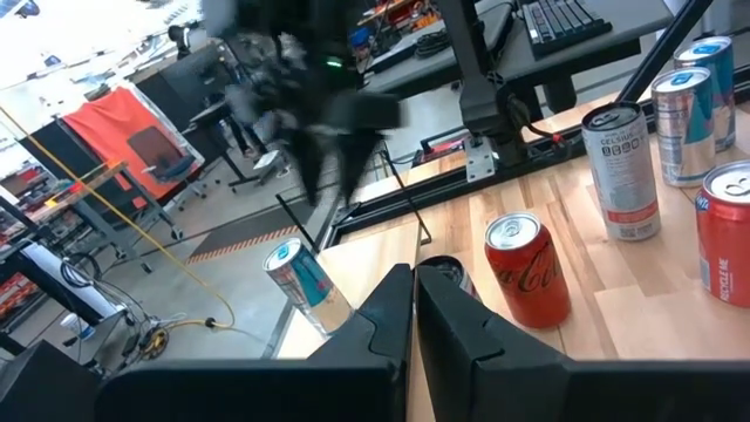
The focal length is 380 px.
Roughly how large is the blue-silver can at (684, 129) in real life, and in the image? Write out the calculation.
Real size ≈ 14.0 cm
Edge pixels: (680, 70), (689, 185)
Size in pixels = √((689 - 680)² + (185 - 70)²) = 115 px
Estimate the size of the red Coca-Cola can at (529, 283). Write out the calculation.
Real size ≈ 12.8 cm
Edge pixels: (508, 215), (544, 328)
Size in pixels = √((544 - 508)² + (328 - 215)²) = 119 px
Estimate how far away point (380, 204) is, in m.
0.791
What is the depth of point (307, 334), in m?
0.518
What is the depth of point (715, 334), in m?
0.327
